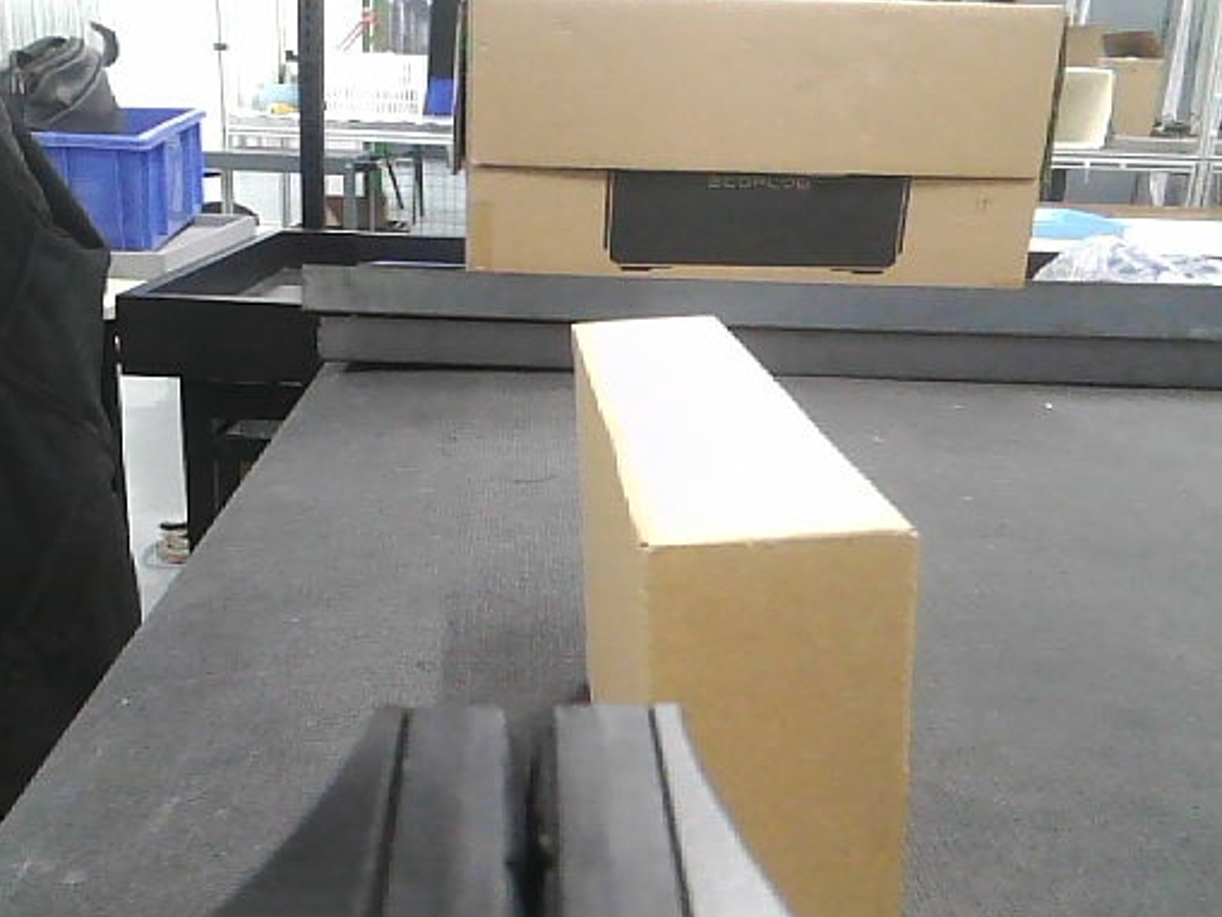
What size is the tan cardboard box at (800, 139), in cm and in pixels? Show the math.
True size ≈ 46.2 cm
Edges: (461, 130), (1044, 146)
Size in pixels = sqrt((1044 - 461)^2 + (146 - 130)^2) = 583 px
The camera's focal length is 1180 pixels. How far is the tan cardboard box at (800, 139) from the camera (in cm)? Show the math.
Distance = focal length * true size / size in pixels = 1180 * 46.2 / 583 = 93.5 cm
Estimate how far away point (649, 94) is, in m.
0.922
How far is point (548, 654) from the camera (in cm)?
50.6
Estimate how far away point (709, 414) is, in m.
0.312
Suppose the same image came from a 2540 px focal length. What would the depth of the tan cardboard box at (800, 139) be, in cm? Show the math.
Distance = focal length * true size / size in pixels = 2540 * 46.2 / 583 = 201.3 cm
